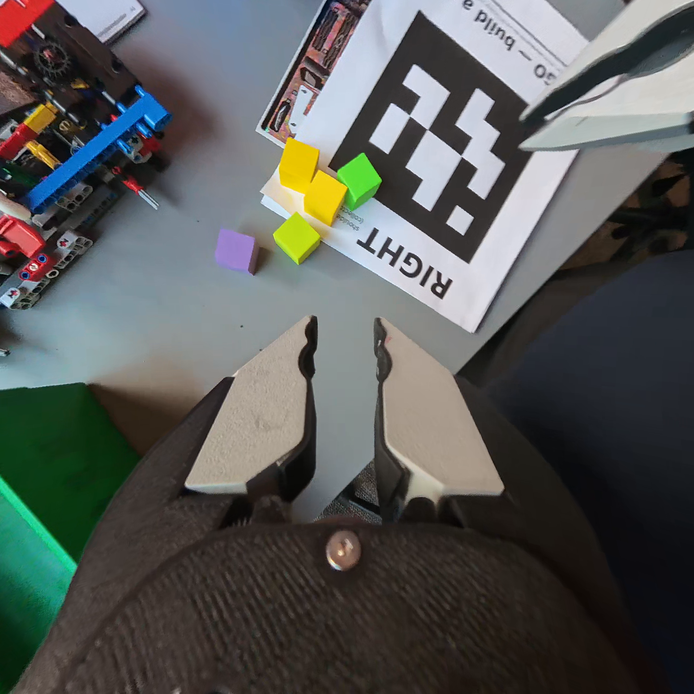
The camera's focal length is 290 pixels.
quick q: the spot at pixel <101, 158> under 100 millimeters from the cam? (Y/N)
N
how far away is the spot at pixel <318, 412> from the camera in this shot
(in mm)
261
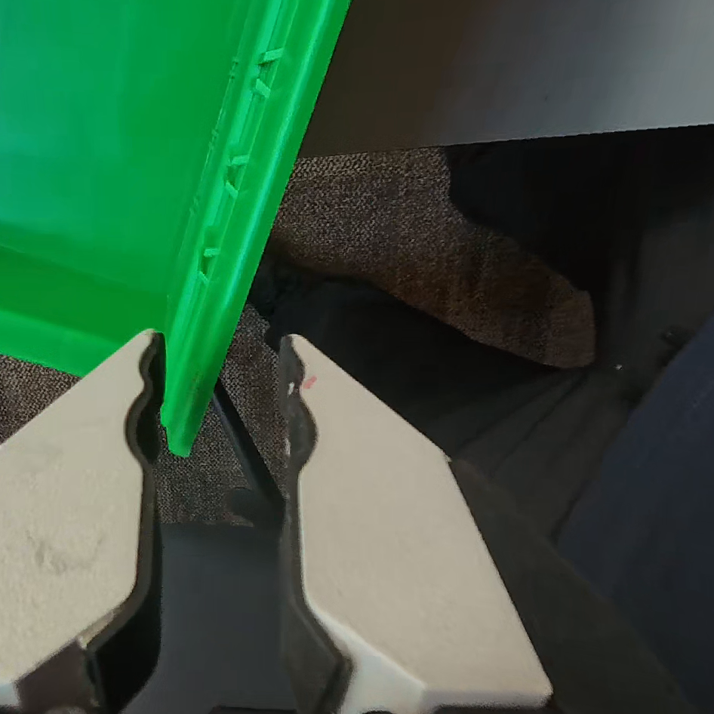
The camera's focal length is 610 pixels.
quick q: the spot at pixel <152, 81> under 400 millimeters from the cam? (Y/N)
Y
how far away is the spot at pixel <103, 181> from the camera in this shot
(in mm)
202
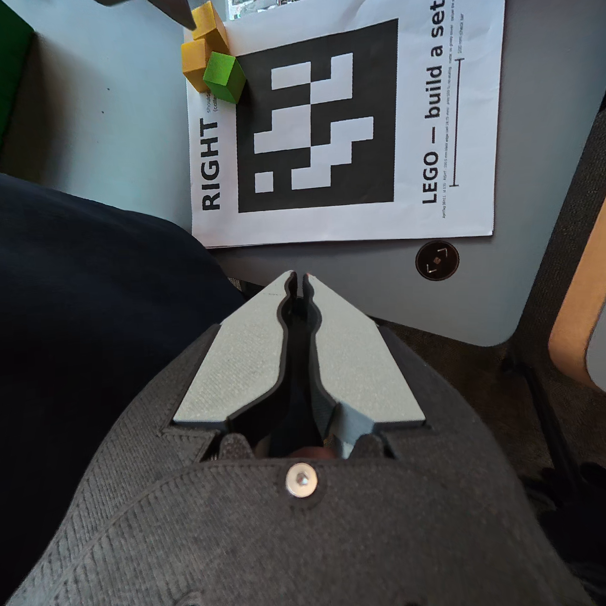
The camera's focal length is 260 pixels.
quick q: the spot at pixel <354, 532> under 100 millimeters from the cam? (Y/N)
Y
how far away is the spot at pixel <376, 430> from the camera in this shot
(in mm)
63
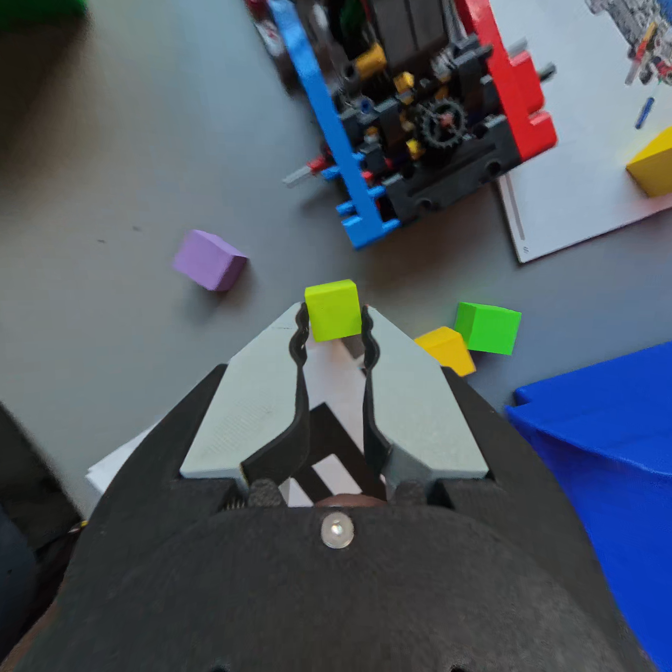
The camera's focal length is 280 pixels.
quick q: the spot at pixel <282, 61> under 300 millimeters from the cam? (Y/N)
Y
how far away is the spot at pixel <565, 264> from the camera in this shot
(in mm)
175
